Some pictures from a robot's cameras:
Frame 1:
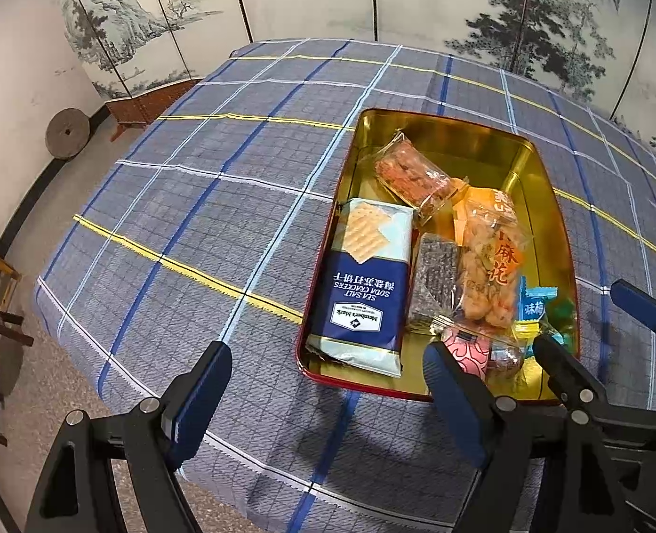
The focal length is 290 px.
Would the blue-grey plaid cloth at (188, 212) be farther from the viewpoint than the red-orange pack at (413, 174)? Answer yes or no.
Yes.
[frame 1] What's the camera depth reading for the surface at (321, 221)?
9.7in.
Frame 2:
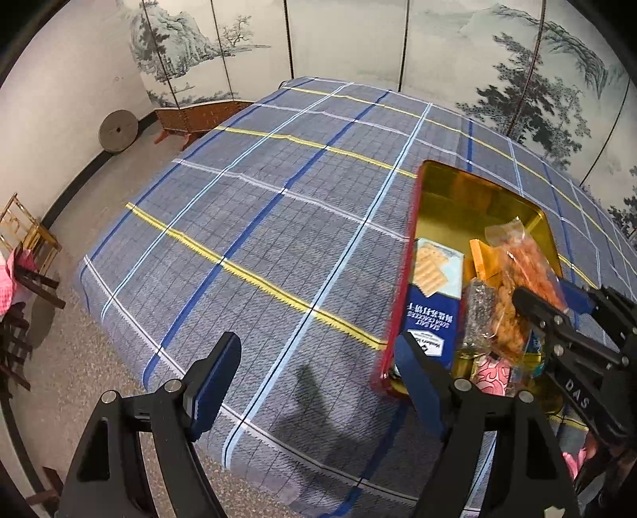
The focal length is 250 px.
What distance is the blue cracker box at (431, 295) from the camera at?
6.8in.
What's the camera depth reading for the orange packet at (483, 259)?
7.9in.
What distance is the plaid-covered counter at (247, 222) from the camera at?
10.1in.
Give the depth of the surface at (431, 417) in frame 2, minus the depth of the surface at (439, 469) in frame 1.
-3.1in.
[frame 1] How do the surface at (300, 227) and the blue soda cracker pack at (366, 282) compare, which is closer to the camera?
The blue soda cracker pack at (366, 282).
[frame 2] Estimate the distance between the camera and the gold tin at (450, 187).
9.7in.
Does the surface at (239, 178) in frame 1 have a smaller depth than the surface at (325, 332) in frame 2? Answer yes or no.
No.
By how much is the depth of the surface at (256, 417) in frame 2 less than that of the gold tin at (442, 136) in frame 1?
3.5in.
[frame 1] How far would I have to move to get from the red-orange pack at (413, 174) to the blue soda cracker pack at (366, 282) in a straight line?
4.3in.
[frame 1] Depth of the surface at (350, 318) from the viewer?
6.7in.
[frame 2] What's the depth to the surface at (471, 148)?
13.3in.
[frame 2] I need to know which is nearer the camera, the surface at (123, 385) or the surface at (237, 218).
The surface at (237, 218).
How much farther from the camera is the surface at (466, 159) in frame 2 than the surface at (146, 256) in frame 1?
2.7in.
